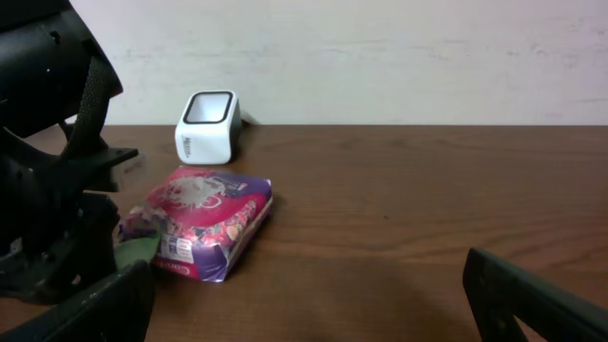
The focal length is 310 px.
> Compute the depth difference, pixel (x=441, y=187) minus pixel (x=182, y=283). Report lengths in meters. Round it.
Measured from the camera, pixel (x=441, y=187) sits behind pixel (x=182, y=283) by 0.11 meters.
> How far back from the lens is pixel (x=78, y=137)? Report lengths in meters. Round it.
Seen from the camera, pixel (x=78, y=137) lies at a depth of 0.18 meters.
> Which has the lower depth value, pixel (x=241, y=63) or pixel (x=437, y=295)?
Looking at pixel (x=241, y=63) and pixel (x=437, y=295), the camera sits closer to pixel (x=437, y=295).
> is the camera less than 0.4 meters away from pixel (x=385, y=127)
no
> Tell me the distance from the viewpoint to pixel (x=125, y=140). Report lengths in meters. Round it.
From the viewpoint of this photo, pixel (x=125, y=140) is 0.59 meters away.
